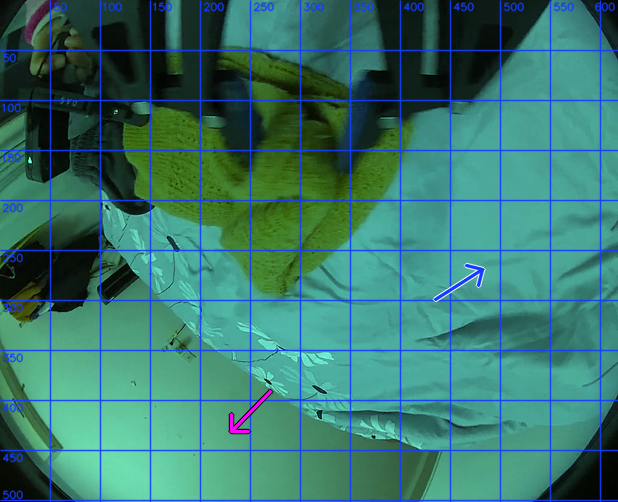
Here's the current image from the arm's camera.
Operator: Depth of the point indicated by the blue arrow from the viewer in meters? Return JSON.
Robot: {"result_m": 0.213}
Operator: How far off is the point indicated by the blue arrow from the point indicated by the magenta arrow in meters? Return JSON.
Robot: {"result_m": 1.878}
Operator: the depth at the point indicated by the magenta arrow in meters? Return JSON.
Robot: {"result_m": 1.216}
